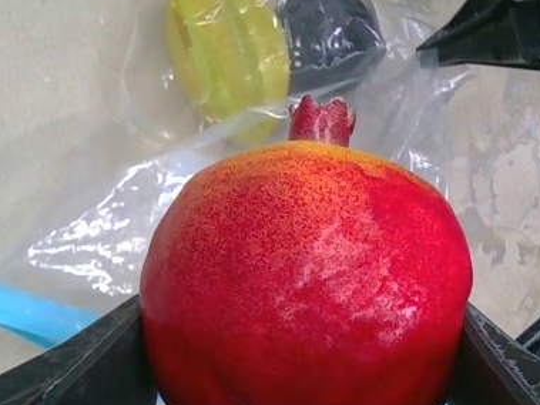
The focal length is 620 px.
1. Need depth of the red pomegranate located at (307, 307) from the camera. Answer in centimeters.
10.6 cm
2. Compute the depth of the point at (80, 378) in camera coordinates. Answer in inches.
3.8 in
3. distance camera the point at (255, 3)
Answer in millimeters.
329 mm
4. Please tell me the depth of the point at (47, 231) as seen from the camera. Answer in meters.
0.316 m
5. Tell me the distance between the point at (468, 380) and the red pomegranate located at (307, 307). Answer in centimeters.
3.5 cm
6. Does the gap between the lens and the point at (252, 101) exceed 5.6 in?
yes
